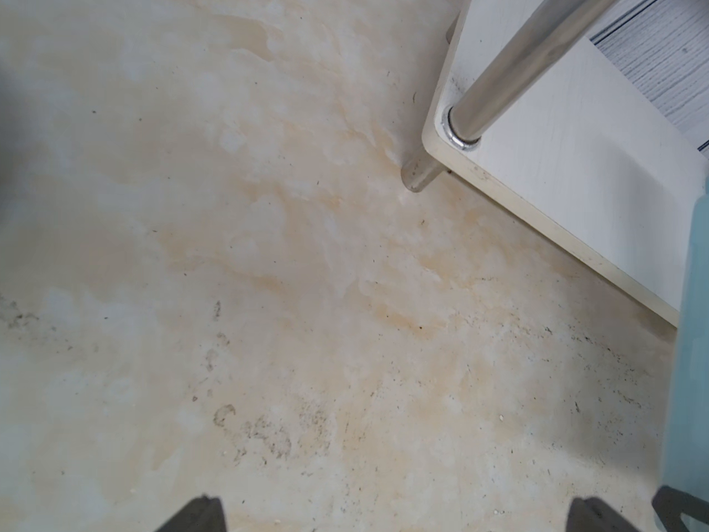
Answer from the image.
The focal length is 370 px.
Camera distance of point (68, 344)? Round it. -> 19 cm
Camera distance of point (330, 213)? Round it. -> 27 cm
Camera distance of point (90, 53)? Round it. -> 24 cm
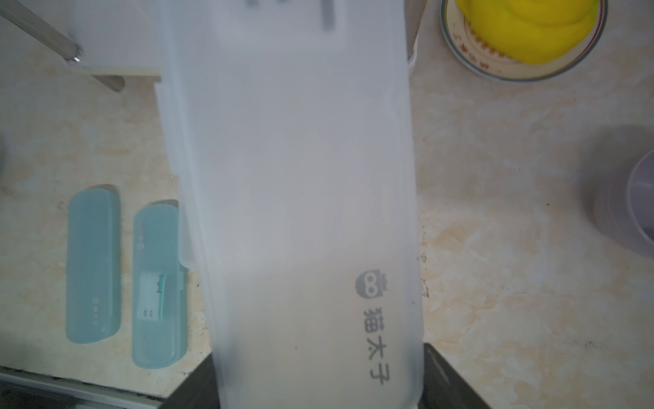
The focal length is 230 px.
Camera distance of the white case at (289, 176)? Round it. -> 7 cm
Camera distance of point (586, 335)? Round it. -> 27 cm
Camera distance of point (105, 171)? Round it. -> 37 cm
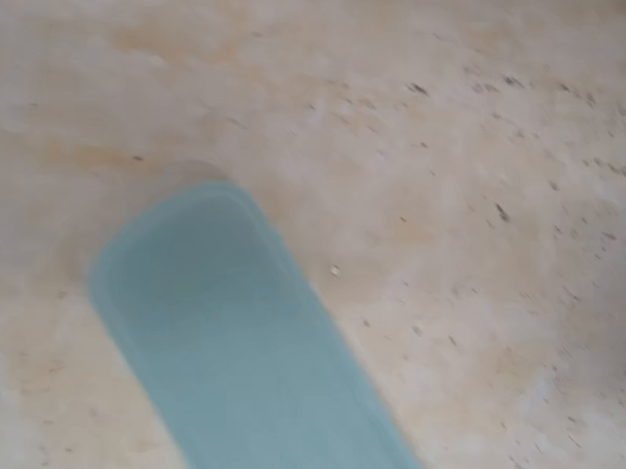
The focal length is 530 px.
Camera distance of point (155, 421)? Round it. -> 20 cm
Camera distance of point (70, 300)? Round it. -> 20 cm
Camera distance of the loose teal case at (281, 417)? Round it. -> 22 cm
